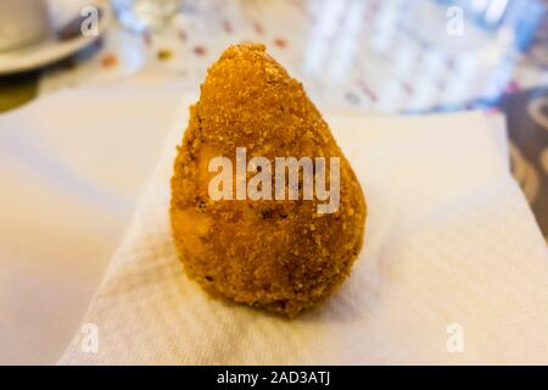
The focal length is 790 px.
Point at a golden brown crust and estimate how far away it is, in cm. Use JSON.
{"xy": [261, 229], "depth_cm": 28.4}
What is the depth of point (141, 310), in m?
0.295
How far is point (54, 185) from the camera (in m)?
0.347
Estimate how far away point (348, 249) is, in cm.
29.5
